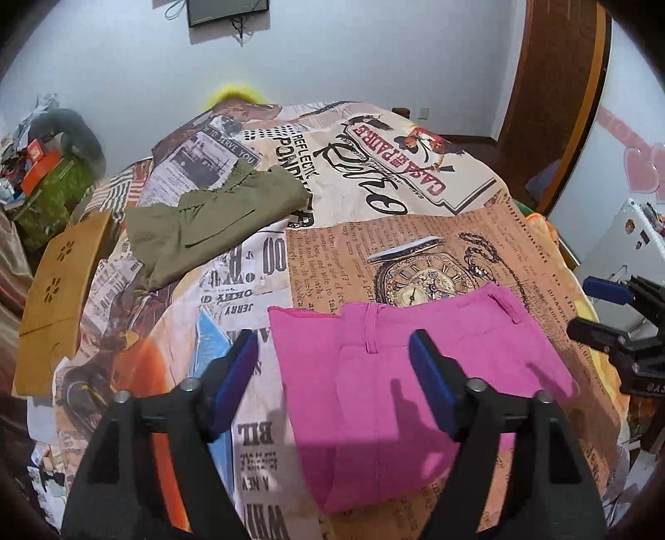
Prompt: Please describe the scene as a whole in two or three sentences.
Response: The scene is a bedroom in which a bed is covered with a fabric printed with newspaper text and a pocket watch design. A pink garment lies near the front of the bed, and an olive-green garment lies farther back on the left. Assorted belongings are piled along the left side, and black gripper fingers with blue pads reach in from the bottom.

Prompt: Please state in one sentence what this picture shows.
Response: The picture shows a pink garment and an olive-green garment lying on a bed with a newspaper-print cover, with dark gripper fingers in the foreground.

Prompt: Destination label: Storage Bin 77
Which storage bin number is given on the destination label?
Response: The destination label gives storage bin number 77.

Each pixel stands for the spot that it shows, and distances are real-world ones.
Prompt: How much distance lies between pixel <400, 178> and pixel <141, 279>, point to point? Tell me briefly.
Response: About 471 mm.

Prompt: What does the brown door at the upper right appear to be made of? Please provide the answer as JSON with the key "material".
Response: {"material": "wood"}

